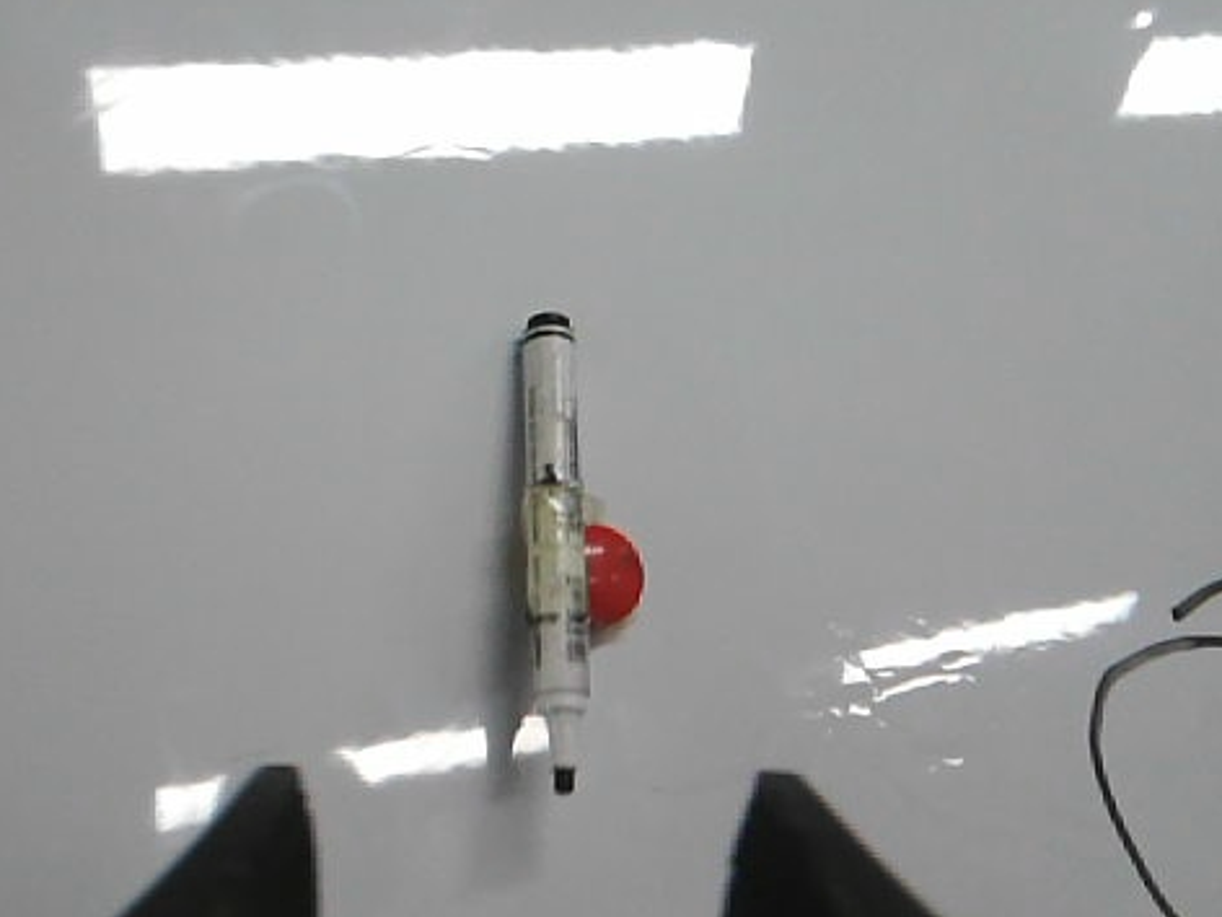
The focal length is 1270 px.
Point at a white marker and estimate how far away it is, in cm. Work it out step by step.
Position in the image: (555, 506)
Edge pixels: (544, 314), (566, 793)
Size in pixels = √((566 - 544)² + (793 - 314)²) = 480 px
Physical size ≈ 12.7 cm
Depth = focal length × physical size / size in pixels = 1270 × 12.7 / 480 = 33.6 cm
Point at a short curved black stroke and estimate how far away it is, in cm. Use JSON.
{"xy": [1135, 661], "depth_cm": 41.0}
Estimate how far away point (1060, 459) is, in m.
0.42
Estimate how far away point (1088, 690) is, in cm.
40.1
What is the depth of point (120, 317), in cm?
32.1
